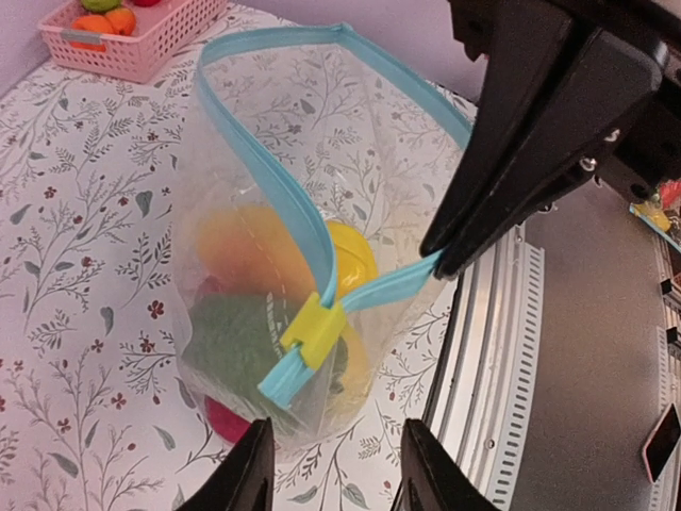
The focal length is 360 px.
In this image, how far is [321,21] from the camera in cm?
61.5

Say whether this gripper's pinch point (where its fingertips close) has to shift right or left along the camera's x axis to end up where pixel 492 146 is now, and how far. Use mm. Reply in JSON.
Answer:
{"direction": "right", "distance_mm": 38}

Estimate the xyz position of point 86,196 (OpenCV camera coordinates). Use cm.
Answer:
(-27.7, -6.0, 33.4)

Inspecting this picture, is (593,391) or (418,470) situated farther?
(593,391)

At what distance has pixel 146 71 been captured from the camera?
0.407 m

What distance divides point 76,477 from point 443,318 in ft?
1.315

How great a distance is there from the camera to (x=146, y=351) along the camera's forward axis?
0.288m

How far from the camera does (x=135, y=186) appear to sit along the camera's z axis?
355 mm

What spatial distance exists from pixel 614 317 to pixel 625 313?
3.9cm

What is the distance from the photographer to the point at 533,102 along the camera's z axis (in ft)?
0.252

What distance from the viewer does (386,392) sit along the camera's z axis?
329mm

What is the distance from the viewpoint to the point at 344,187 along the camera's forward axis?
42.4 cm

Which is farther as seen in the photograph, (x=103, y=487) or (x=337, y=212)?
(x=337, y=212)

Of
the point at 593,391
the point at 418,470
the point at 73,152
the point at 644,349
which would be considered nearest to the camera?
the point at 418,470

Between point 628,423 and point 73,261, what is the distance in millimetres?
749

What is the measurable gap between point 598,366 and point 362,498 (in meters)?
0.379

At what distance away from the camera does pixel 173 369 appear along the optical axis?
288 mm

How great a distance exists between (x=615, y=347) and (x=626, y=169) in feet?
1.639

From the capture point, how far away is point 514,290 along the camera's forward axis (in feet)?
1.389

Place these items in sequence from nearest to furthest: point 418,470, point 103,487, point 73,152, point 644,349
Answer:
point 418,470 < point 103,487 < point 73,152 < point 644,349

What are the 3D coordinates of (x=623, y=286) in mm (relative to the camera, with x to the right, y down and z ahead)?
(499, 63, 496)

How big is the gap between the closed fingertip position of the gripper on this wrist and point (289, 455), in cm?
23.1

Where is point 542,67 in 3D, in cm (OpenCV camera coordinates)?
(5.1, -4.6, 7.2)

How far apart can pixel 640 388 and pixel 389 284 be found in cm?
61.0

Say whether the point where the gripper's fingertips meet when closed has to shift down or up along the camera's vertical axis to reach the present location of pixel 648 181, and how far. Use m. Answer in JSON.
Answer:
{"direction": "up", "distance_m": 0.076}

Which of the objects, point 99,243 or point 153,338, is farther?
point 99,243

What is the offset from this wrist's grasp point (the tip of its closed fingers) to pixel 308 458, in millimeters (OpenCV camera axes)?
(-26, 131, 190)
